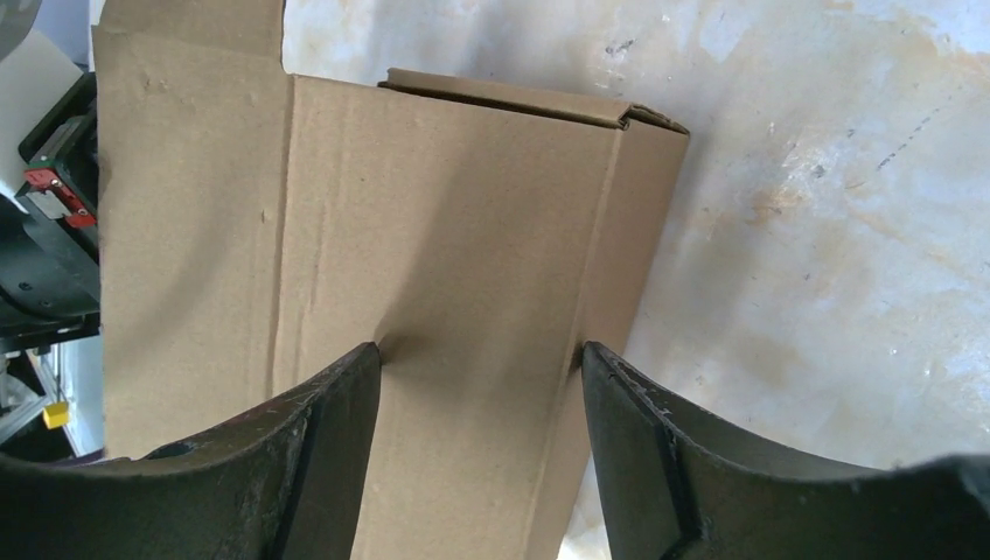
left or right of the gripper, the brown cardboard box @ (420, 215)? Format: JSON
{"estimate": "left"}
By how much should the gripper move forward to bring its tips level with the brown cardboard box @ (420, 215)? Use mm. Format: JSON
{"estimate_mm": 23}
